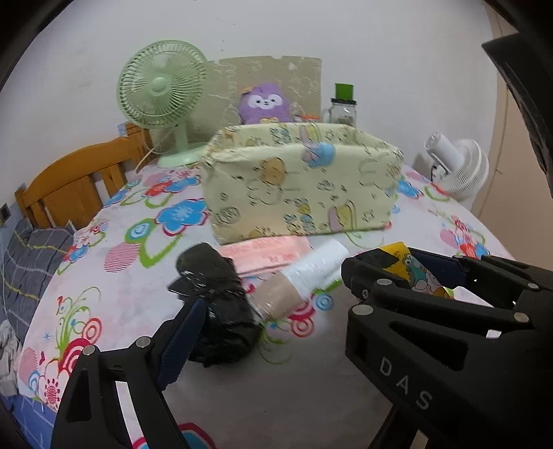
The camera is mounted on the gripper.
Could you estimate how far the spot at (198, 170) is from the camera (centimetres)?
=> 41.4 cm.
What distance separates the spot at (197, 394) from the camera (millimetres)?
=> About 104 mm from the camera.
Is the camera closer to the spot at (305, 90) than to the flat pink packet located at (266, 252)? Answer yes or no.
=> no
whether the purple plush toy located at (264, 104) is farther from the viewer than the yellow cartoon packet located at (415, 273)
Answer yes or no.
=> yes
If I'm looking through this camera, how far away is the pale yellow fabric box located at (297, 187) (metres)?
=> That's 0.183 m.
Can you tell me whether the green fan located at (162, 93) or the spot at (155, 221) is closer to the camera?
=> The spot at (155, 221) is the nearer one.
